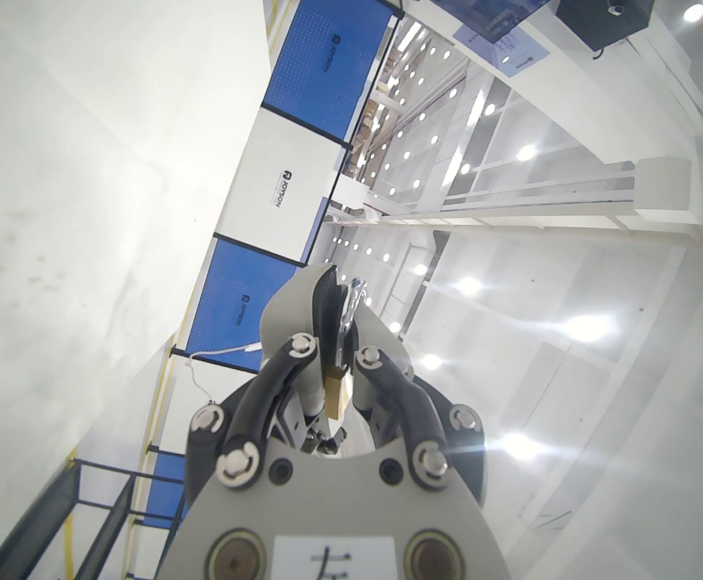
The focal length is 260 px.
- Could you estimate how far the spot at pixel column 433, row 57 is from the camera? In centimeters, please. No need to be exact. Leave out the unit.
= 1044
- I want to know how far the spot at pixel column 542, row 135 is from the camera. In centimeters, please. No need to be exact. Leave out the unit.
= 694
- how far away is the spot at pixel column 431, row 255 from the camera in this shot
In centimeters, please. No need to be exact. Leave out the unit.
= 989
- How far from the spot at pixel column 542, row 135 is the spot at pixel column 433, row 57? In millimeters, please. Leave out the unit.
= 6696
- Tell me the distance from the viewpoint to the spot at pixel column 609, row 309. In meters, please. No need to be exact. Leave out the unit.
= 5.22
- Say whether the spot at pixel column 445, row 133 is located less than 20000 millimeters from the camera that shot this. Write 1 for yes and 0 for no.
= 1
